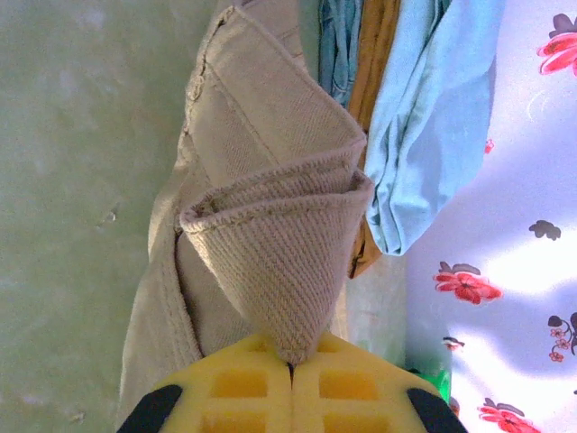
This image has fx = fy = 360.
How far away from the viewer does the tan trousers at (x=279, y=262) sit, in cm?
8 cm

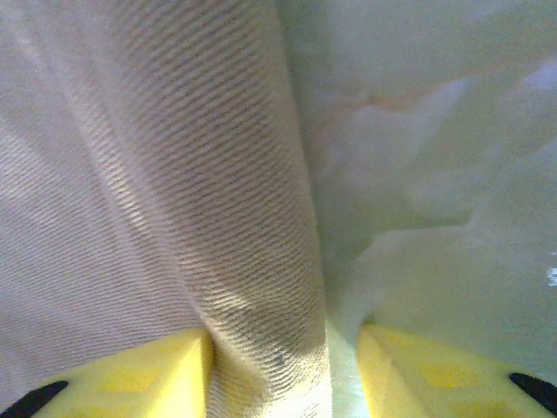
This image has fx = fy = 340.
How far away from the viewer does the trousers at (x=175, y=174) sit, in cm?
8 cm

